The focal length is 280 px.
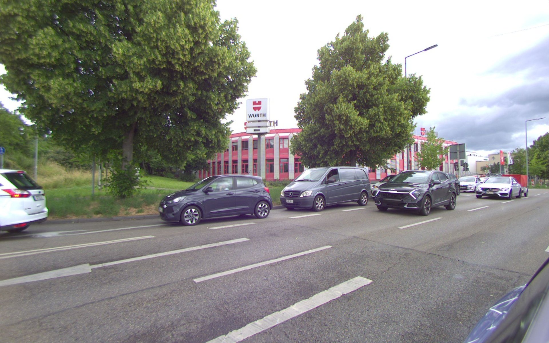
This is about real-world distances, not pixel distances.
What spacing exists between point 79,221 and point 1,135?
24597 mm

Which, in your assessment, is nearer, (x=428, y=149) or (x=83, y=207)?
(x=83, y=207)

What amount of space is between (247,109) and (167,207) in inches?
799

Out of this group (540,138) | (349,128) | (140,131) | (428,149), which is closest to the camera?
(140,131)

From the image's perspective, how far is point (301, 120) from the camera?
22.9 meters

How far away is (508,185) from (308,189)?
48.0ft

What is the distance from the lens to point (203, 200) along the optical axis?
27.8ft

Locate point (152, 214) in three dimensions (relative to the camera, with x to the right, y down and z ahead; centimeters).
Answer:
(-432, 164, 1035)

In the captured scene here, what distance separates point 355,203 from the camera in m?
13.8

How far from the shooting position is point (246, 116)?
27373mm

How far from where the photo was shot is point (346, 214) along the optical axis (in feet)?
32.7

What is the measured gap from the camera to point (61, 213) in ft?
32.0

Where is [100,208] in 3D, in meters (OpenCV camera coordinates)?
(-6.07, 1.38, 10.13)

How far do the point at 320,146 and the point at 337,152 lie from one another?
168cm

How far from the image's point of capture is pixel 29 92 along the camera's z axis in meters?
10.7

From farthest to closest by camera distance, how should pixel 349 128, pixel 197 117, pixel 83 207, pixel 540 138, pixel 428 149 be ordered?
pixel 540 138 > pixel 428 149 > pixel 349 128 > pixel 197 117 > pixel 83 207

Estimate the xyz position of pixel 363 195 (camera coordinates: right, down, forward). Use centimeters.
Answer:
(437, 122, 1340)

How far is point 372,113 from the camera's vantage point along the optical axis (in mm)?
17004

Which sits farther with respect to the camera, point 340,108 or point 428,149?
point 428,149

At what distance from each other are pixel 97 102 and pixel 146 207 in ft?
13.4

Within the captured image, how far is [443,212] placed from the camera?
10.6m

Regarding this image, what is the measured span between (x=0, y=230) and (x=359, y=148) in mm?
18383
